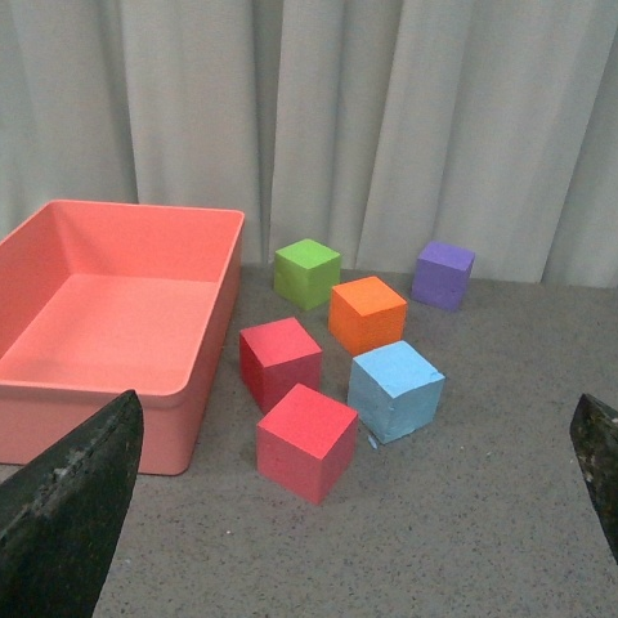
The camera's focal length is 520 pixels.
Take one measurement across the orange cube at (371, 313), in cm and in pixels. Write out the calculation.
True size ≈ 9.2 cm
Edges: (329, 324), (406, 305)
Apparent size = √((406 - 329)² + (324 - 305)²) = 79 px
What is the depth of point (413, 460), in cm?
45.2
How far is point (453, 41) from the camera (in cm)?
56.3
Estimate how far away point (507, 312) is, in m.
0.664
